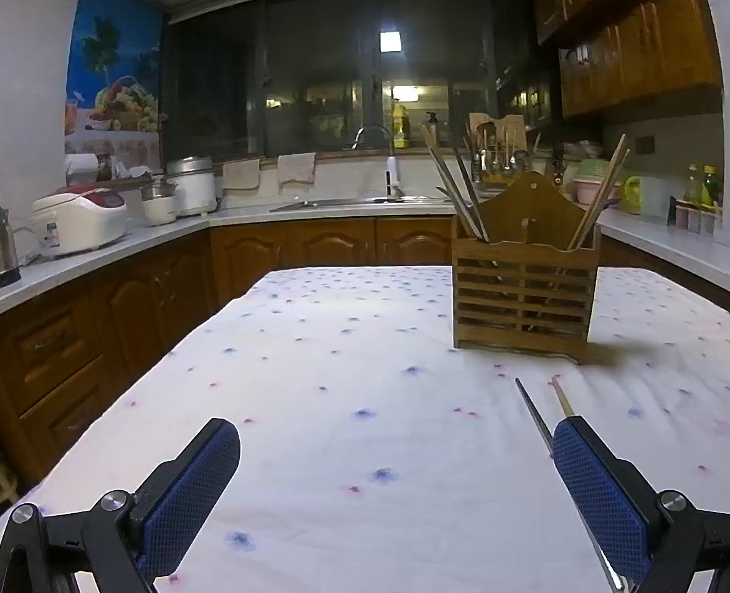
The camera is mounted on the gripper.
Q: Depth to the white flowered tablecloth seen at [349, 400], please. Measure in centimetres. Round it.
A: 31 centimetres
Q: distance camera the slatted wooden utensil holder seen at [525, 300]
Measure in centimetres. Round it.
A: 35 centimetres
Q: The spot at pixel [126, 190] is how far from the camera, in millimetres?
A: 1585 millimetres
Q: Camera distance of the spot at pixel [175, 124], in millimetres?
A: 2073 millimetres
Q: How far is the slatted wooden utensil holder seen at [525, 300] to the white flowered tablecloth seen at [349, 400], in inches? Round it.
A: 7 inches
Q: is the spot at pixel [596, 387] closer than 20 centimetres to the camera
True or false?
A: false
